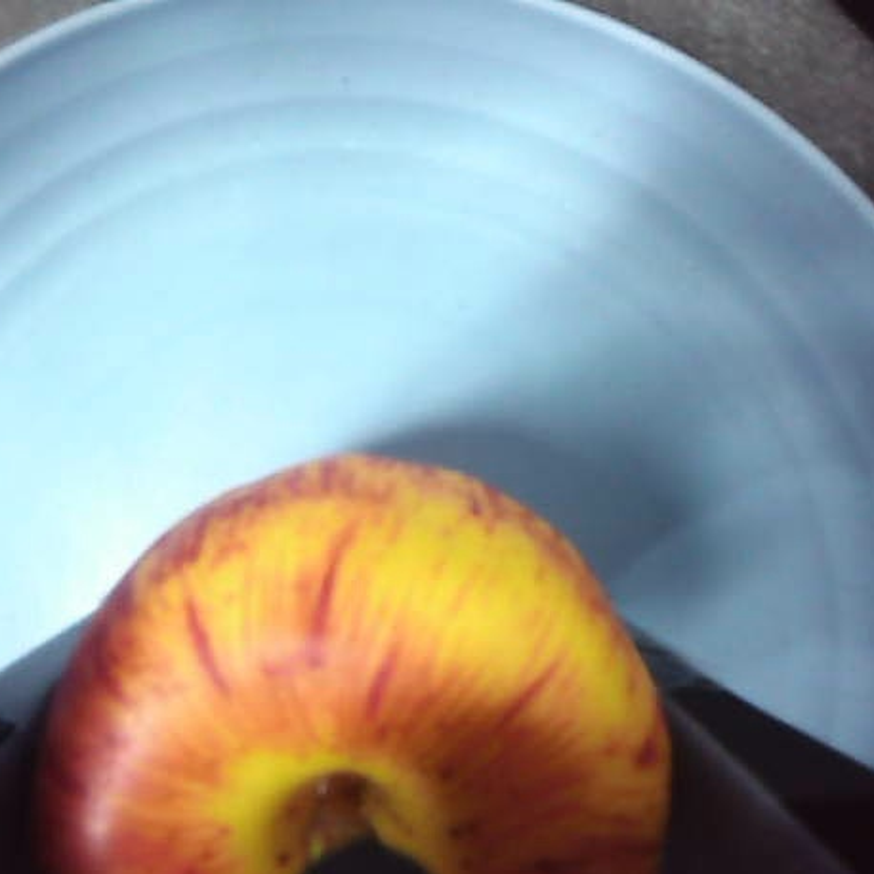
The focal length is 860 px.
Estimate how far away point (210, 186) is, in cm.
13.5
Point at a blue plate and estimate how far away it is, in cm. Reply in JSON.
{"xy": [189, 249], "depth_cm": 13.7}
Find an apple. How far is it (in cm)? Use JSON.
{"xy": [363, 649], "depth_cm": 7.4}
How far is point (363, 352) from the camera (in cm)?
13.7
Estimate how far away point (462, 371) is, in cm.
13.5
